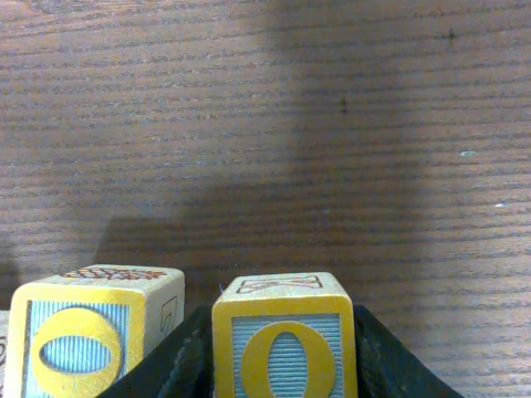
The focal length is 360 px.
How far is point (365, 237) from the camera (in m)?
0.10
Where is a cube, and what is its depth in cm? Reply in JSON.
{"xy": [282, 314], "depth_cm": 7.5}
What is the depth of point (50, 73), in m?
0.11
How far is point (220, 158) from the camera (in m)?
0.11
